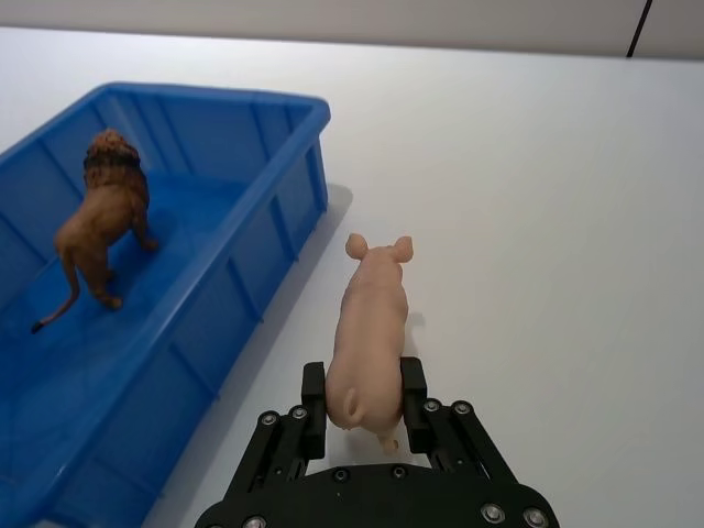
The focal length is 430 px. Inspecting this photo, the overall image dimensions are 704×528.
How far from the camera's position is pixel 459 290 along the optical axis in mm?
241

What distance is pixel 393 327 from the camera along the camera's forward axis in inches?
6.72

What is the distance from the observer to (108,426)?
140 millimetres

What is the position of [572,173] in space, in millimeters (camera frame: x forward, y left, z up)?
(295, -152, 63)

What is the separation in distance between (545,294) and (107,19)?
62.5cm

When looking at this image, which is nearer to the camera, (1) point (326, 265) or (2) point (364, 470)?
(2) point (364, 470)

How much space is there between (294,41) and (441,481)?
0.505m

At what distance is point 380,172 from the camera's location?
31.8cm

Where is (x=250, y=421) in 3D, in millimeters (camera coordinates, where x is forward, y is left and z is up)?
(202, 47, -74)

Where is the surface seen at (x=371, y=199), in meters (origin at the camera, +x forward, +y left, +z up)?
(0.298, -0.014, 0.045)

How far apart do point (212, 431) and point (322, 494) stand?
11.4 centimetres

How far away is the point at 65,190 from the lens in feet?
0.922

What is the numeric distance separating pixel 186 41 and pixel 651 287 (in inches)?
21.32

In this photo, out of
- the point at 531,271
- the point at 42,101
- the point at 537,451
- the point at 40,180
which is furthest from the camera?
the point at 42,101

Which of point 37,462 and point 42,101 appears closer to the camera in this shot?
point 37,462

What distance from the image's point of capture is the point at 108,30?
1.859 feet

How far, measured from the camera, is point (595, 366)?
204 millimetres

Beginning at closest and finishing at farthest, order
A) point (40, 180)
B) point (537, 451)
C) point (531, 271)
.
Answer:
1. point (537, 451)
2. point (531, 271)
3. point (40, 180)

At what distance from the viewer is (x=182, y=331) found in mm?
171

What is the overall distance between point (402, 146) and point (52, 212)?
0.808 feet

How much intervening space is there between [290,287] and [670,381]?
193 mm

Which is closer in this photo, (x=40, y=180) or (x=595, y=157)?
(x=40, y=180)

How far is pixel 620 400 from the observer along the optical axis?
0.192m
